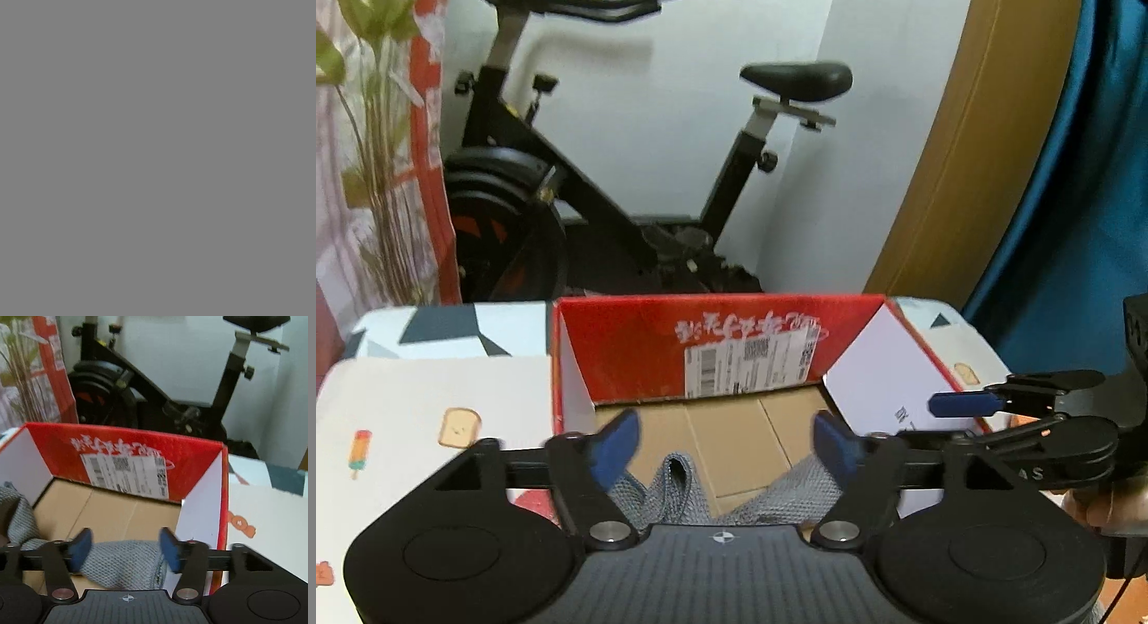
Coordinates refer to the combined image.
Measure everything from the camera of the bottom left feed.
**Which sits closer to the camera, the exercise bike at [147, 386] or the grey knit cloth at [124, 562], in this frame? Reply in plain English.**
Depth-wise, of the exercise bike at [147, 386] and the grey knit cloth at [124, 562], the nearer is the grey knit cloth.

**which one closer to camera, the red box at [124, 451] or point [273, 367]? Reply in plain English.**
Comparing the red box at [124, 451] and point [273, 367], the smaller distance from the camera belongs to the red box at [124, 451].

**Calculate the distance from the red box at [124, 451] to the grey knit cloth at [124, 562]. Answer in centimetres. Reply in plain English.**
As the crow flies, the red box at [124, 451] to the grey knit cloth at [124, 562] is 13.9 cm.

**Give me the range from the camera to the patterned table at [285, 510]. Answer in centimetres. Reply in plain English.**
In camera coordinates, the patterned table at [285, 510] has a depth of 31.4 cm.

**For this image, determine the depth of point [109, 361]. Answer in centimetres. Reply in plain English.**
The depth of point [109, 361] is 76.7 cm.

**Depth to point [302, 428], please. Answer in centimetres. Reply in plain English.**
In this image, the depth of point [302, 428] is roughly 56.0 cm.

**is point [91, 513] more distant from the lens than point [293, 413]**
nope

**Roughly how far is the exercise bike at [147, 386] from the patterned table at [285, 510] in the actual scene? Answer in centimetres. Reply in plain English.**
The real-world distance between the exercise bike at [147, 386] and the patterned table at [285, 510] is approximately 68.3 cm.

